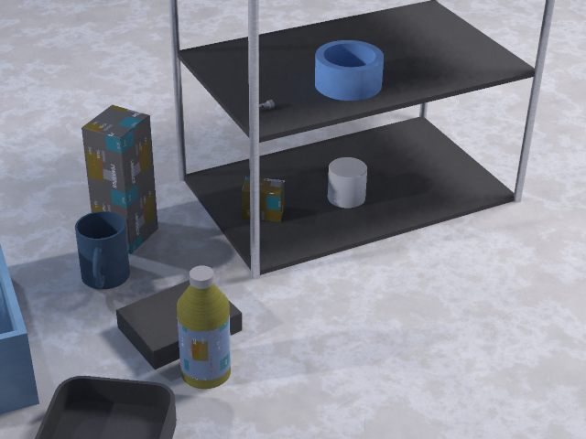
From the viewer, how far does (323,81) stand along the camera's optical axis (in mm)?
1513

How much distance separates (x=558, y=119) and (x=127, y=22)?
0.940 metres

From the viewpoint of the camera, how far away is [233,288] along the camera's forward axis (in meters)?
1.535

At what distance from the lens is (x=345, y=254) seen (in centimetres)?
160.6

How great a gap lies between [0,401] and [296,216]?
0.566 metres

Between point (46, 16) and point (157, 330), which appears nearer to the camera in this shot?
point (157, 330)

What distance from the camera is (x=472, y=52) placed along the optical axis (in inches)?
64.74

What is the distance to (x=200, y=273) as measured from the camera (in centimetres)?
129.7

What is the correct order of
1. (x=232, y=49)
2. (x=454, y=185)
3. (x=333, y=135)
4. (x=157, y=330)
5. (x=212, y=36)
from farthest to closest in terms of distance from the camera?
(x=212, y=36), (x=333, y=135), (x=454, y=185), (x=232, y=49), (x=157, y=330)

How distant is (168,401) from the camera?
1316 millimetres

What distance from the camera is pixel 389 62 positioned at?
5.288 feet

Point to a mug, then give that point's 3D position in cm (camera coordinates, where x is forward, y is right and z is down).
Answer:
[103, 253], at (149.2, -26.8, 4.9)

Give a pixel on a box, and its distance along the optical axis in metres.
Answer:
[122, 170], 1.511 metres

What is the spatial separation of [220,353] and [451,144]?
27.84 inches

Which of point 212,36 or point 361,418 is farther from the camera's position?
point 212,36

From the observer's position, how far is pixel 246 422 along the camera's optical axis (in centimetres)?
131.9

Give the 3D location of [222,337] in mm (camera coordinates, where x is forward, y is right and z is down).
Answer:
(1330, -89, 150)

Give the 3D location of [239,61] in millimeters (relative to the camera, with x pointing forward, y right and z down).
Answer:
(1607, -82, -241)

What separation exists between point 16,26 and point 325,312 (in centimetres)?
113.1
